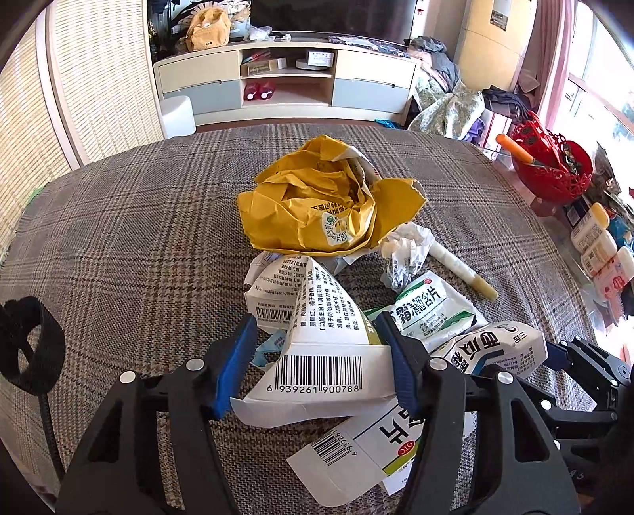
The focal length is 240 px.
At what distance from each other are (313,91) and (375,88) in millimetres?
418

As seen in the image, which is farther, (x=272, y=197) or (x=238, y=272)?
(x=238, y=272)

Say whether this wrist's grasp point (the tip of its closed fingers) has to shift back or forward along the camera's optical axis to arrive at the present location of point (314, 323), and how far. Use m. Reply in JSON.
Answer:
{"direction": "back", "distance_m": 0.037}

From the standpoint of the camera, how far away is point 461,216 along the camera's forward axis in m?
0.25

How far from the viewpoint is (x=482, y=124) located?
3.604 feet

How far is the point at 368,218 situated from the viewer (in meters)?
0.14

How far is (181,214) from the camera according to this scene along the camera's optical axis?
0.732 feet

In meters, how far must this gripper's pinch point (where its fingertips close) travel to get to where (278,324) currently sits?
0.02

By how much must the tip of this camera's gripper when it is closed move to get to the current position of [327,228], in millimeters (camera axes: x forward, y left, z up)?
(11, -6, 50)

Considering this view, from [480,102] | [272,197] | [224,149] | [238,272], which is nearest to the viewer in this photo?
[272,197]

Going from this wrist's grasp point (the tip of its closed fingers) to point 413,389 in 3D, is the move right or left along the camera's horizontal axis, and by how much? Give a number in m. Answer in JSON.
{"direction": "right", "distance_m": 0.032}

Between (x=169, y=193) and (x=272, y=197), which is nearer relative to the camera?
(x=272, y=197)

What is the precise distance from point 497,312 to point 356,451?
0.18 meters

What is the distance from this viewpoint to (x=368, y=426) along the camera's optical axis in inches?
3.69

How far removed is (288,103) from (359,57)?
0.48 metres

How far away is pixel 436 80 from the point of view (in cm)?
113.9

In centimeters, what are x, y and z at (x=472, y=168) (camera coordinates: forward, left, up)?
(33.5, -26.4, 14.8)

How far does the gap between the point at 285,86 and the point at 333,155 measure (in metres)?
1.58

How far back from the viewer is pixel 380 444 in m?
0.09

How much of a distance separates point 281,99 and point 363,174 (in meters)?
1.39

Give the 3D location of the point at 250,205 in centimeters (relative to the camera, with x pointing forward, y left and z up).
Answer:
(15.1, 4.3, 3.2)

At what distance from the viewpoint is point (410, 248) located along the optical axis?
0.17 meters

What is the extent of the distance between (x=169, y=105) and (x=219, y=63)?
1.124 feet

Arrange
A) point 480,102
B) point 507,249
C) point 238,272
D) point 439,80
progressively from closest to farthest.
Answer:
1. point 238,272
2. point 507,249
3. point 480,102
4. point 439,80

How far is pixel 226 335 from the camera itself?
0.16 meters

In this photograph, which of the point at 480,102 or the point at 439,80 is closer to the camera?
the point at 480,102

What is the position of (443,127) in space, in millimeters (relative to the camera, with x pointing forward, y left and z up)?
(1122, -719, 730)
